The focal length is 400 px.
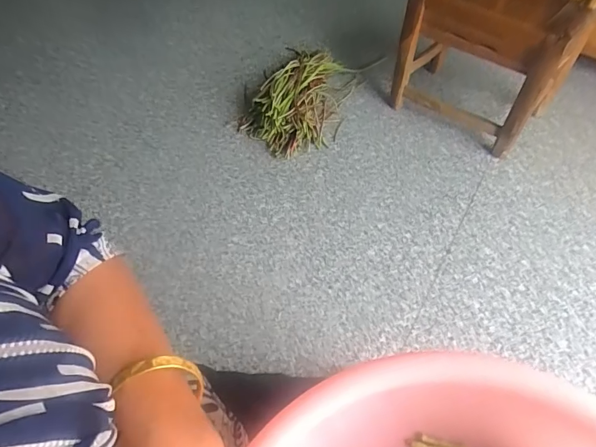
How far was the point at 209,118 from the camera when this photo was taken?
1.097 meters

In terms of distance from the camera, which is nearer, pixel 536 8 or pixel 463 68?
pixel 536 8

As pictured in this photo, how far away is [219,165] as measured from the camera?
100.1 centimetres

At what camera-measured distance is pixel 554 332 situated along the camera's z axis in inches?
30.10

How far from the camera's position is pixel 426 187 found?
0.976 meters

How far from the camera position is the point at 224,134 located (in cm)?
105.1

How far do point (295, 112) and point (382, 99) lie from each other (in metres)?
0.330

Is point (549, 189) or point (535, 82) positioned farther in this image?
point (549, 189)

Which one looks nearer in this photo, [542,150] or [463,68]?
[542,150]

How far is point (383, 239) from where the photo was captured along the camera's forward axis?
2.884 ft

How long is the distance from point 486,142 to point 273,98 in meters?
0.588

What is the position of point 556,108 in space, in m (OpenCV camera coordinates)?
(0.755, -0.336, 1.163)

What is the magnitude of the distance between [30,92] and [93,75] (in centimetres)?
17.5

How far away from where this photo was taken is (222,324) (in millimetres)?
755

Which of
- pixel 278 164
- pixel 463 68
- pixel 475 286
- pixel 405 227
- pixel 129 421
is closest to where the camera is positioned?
pixel 129 421

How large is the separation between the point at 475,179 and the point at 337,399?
874 mm

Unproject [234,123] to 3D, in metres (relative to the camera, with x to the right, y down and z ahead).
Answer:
(-0.172, -0.271, 1.074)

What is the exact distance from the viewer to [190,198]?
0.936m

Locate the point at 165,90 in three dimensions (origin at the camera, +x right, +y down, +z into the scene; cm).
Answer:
(-40.3, -40.5, 120.9)

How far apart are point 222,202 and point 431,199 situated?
49.8 cm

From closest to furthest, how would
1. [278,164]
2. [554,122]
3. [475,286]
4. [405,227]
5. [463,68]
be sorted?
[475,286] → [405,227] → [278,164] → [554,122] → [463,68]

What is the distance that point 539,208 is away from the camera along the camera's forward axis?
0.947m

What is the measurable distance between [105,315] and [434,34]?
1048mm
